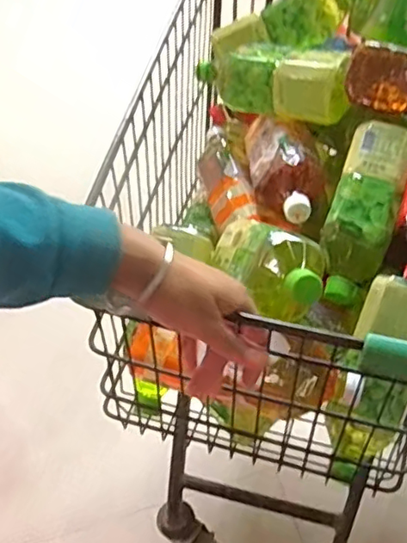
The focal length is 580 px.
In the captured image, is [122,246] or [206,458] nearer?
[122,246]

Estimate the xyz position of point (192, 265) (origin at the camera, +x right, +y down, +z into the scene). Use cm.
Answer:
(-0.8, -0.4, 42.6)

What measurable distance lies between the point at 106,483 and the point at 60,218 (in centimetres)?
86.9

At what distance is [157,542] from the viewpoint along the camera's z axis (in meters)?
1.03

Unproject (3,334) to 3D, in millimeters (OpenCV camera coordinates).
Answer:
(-487, 153, 1417)

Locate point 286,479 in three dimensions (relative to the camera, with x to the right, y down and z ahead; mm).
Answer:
(149, 375, 1025)

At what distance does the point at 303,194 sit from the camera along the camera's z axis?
0.69m

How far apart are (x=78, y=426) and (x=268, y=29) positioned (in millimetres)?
852

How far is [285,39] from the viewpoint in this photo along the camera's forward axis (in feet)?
2.68

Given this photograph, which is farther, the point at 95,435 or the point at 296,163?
the point at 95,435

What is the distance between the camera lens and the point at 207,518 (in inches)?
41.63

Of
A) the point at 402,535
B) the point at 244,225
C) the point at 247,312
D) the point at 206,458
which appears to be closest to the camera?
the point at 247,312

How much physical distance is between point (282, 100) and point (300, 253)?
0.889 ft

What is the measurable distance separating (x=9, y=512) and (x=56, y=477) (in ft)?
0.34

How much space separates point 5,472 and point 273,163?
2.820ft

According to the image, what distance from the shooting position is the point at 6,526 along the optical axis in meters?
1.10

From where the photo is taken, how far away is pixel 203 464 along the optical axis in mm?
1044

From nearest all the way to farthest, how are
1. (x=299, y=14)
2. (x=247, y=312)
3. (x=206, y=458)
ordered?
(x=247, y=312)
(x=299, y=14)
(x=206, y=458)

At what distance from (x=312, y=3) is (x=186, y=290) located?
1.829 ft

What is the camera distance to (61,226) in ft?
1.24

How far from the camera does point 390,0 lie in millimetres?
732

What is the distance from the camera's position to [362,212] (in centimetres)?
63.0

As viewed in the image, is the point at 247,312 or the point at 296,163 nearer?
the point at 247,312
